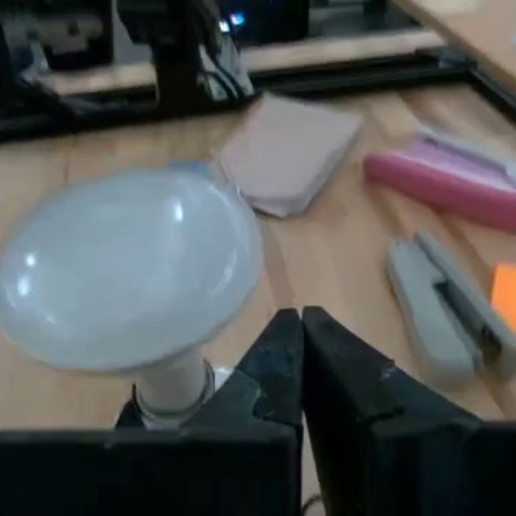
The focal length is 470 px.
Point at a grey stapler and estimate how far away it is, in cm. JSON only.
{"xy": [466, 338], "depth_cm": 29.3}
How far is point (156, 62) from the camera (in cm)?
52.2
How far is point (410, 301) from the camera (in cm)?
31.6
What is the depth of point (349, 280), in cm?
36.5
